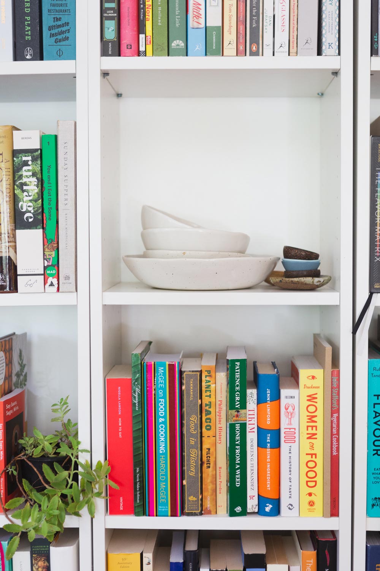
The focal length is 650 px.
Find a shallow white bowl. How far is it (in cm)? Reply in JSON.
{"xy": [201, 271], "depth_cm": 100.7}
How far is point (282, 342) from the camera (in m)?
1.215
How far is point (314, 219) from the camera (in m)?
1.200
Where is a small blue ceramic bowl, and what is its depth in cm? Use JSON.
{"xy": [300, 264], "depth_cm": 103.9}
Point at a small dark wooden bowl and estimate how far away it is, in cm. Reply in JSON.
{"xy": [299, 254], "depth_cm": 104.4}
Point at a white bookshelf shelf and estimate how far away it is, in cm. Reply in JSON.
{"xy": [216, 297], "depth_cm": 100.8}
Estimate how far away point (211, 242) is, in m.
1.047
